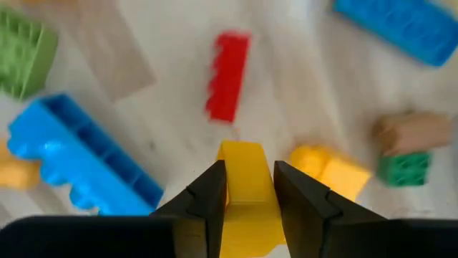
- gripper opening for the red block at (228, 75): 0.022 metres
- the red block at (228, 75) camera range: 0.164 metres
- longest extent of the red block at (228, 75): 0.064 metres
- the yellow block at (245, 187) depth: 0.091 metres
